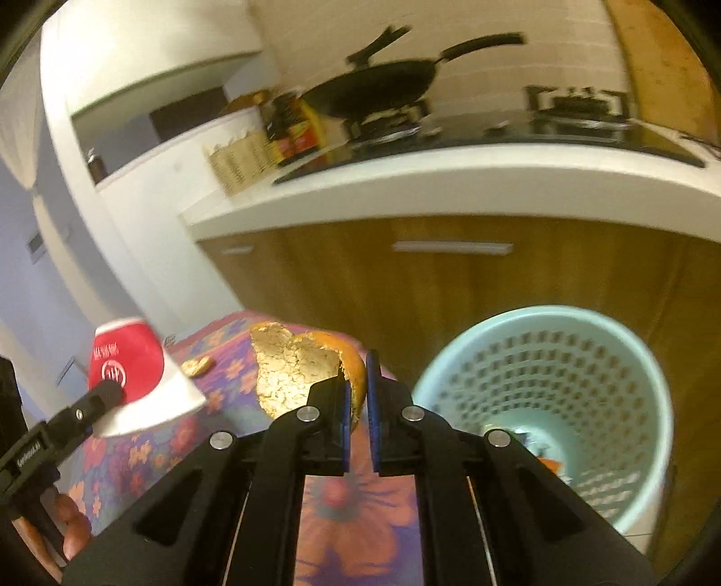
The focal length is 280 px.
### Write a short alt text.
Black gripper jaws holding orange peel beside a perforated basket in a kitchen.

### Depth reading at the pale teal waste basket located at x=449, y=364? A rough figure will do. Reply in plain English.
The camera is separated from the pale teal waste basket located at x=449, y=364 by 27 cm.

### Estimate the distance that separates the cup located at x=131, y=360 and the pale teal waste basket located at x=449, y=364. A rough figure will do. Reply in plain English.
distance from the cup located at x=131, y=360 to the pale teal waste basket located at x=449, y=364 is roughly 28 cm

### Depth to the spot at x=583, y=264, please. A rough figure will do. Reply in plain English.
The depth at the spot at x=583, y=264 is 23 cm.

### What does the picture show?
A gripper holds a piece of orange peel near a pale teal basket, with a floral cloth, a red and white paper cup and a stove with a pan also in view.

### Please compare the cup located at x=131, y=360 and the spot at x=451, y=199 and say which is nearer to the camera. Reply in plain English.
Measured from the camera, the closer of the cup located at x=131, y=360 and the spot at x=451, y=199 is the cup located at x=131, y=360.

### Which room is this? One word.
Kitchen

